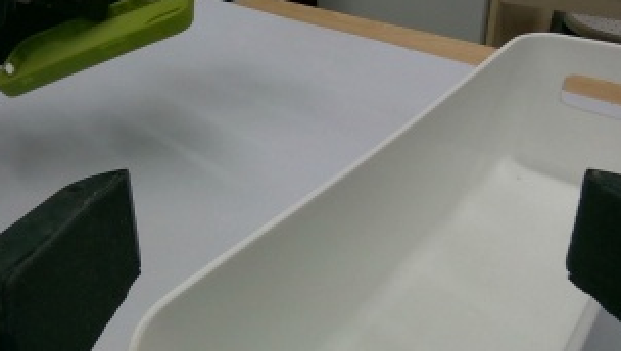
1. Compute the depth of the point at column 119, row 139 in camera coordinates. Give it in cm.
39.2 cm
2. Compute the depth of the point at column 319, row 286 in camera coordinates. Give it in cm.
19.4 cm
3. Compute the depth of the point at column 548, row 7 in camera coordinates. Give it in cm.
134.0 cm
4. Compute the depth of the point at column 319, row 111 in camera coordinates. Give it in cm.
39.7 cm
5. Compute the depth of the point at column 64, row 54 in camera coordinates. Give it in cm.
31.1 cm
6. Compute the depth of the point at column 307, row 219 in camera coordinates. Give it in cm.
16.8 cm
